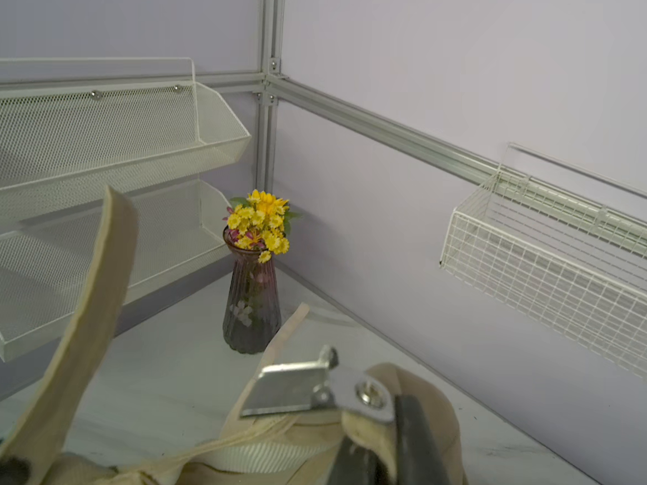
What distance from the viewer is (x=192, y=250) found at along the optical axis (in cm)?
71.9

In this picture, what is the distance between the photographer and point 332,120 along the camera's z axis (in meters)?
0.686

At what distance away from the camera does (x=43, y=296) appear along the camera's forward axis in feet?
1.984

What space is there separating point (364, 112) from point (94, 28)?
0.391 metres

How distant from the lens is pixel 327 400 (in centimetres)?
8.7

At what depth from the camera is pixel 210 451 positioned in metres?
0.133

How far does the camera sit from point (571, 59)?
398mm

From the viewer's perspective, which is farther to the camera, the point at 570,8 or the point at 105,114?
the point at 105,114

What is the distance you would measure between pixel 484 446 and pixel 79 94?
0.765 meters

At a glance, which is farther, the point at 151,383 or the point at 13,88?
the point at 151,383

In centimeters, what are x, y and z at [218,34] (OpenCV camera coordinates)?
(-17.7, -33.6, 65.1)

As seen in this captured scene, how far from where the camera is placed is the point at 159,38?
589 mm

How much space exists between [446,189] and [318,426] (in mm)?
542

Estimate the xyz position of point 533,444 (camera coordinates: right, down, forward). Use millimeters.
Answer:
(356, 316, 610)

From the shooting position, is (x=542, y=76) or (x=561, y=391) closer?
(x=542, y=76)

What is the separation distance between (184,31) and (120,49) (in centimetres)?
10.1

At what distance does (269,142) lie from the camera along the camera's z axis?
82.0cm

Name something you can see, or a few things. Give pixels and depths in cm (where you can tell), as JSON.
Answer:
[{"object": "beige strap", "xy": [87, 328], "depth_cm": 13.3}, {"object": "metal buckle", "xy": [289, 389]}]
